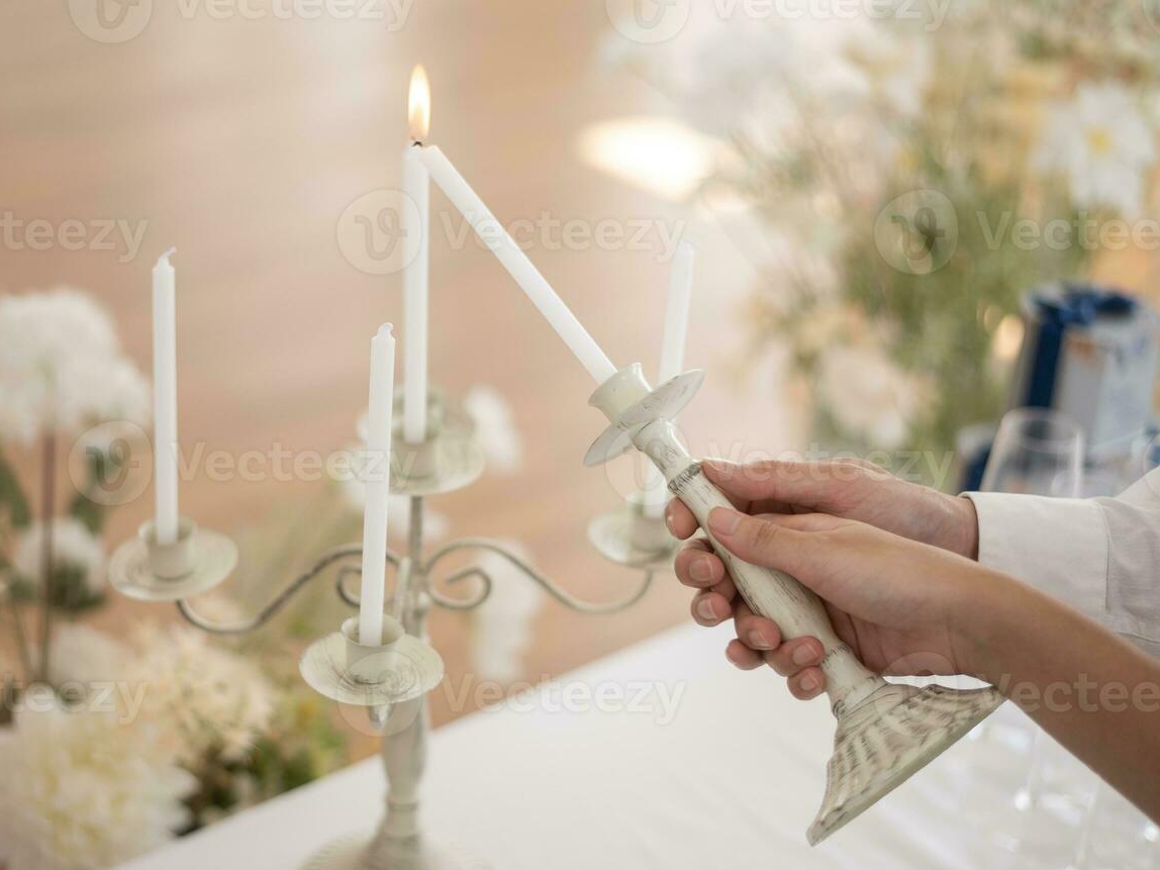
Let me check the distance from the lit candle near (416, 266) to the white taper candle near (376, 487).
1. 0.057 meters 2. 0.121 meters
2
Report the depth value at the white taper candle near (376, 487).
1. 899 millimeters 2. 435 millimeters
1
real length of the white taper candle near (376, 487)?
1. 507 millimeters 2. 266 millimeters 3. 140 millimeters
3
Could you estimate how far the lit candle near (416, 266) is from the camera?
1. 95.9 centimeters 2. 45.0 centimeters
1
